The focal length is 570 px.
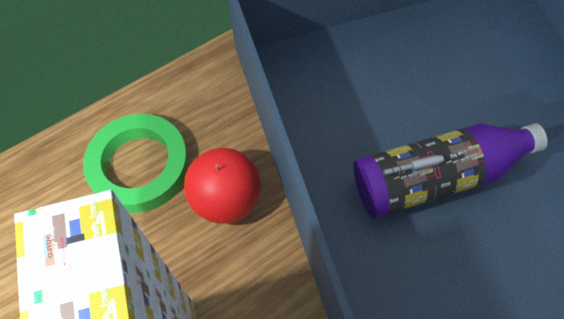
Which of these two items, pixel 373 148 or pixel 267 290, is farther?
pixel 373 148

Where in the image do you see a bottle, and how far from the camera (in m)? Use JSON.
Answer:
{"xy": [456, 173], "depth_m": 0.579}

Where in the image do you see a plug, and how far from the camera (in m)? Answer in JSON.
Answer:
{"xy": [416, 165], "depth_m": 0.565}

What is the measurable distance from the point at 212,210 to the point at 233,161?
2.08 inches

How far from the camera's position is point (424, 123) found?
671 mm

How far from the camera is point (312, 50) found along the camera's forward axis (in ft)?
2.377

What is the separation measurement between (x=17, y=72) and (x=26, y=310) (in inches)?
60.43

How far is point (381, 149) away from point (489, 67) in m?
0.180

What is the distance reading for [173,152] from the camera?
642 millimetres

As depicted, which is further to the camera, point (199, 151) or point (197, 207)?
point (199, 151)

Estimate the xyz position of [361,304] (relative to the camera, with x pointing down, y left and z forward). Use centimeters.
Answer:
(14.6, -8.0, 57.7)

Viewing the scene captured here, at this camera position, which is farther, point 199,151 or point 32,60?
point 32,60

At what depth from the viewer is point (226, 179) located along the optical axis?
57.1 cm

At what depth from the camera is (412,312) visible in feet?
1.876

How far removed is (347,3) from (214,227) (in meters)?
0.320

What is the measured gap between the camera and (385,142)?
661 mm

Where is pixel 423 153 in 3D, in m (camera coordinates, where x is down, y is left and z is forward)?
(-0.006, -0.143, 0.582)

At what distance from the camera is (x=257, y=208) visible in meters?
0.634

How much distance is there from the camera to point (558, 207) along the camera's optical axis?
2.027 ft
